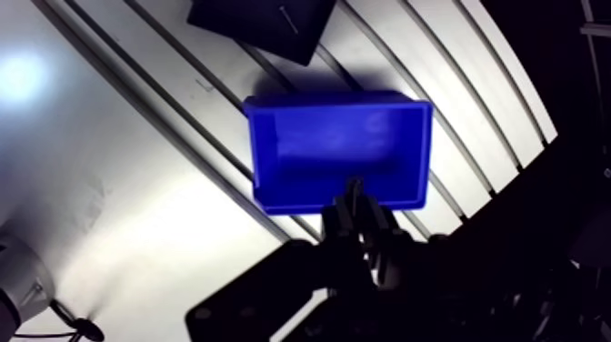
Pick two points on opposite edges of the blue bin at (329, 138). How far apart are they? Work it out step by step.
True span ~ 16.9 cm
Edge pixels: (253, 156), (429, 147)
Span in pixels = sqrt((429 - 253)**2 + (156 - 147)**2) = 176 px
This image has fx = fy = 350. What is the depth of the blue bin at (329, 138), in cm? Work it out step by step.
Depth = focal length * true span / span in pixels = 350 * 16.9 / 176 = 33.6 cm
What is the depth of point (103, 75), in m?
0.338
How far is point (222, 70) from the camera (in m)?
0.346
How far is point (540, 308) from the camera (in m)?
0.090
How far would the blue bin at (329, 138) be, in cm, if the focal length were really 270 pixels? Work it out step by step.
Depth = focal length * true span / span in pixels = 270 * 16.9 / 176 = 25.9 cm
